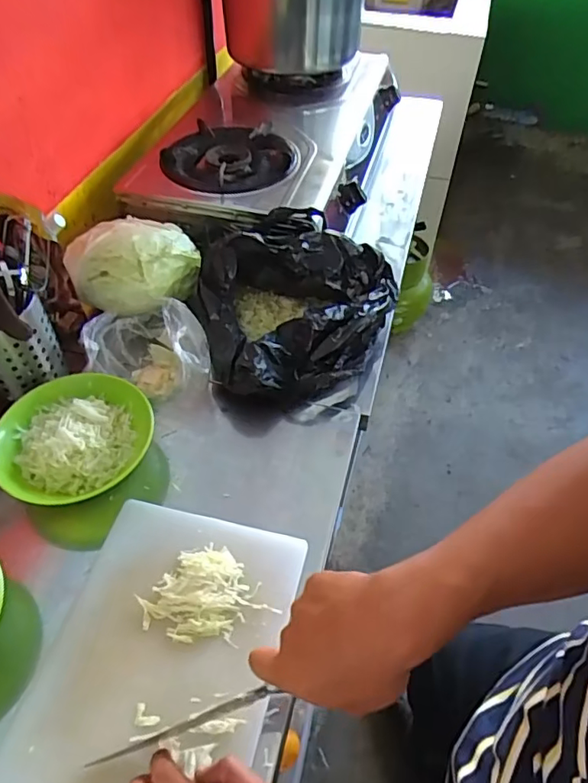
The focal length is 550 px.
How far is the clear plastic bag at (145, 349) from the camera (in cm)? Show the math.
Endpoints: (84, 350), (209, 350)
Real span ≈ 15.6 cm
Span in the image = 209 - 84 = 125 px
Distance from the camera = focal length · real span / span in the image = 550 · 15.6 / 125 = 68.6 cm
